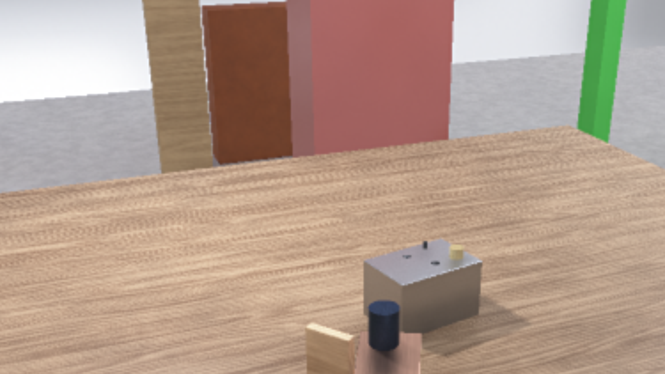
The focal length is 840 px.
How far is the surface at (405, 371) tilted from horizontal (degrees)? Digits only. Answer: 0
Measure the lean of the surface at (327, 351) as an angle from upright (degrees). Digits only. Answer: 0
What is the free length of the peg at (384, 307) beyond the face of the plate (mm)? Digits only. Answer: 32
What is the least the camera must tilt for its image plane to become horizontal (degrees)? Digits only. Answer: 70
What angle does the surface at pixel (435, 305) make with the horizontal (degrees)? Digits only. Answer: 90
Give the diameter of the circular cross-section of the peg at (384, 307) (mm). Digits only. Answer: 25
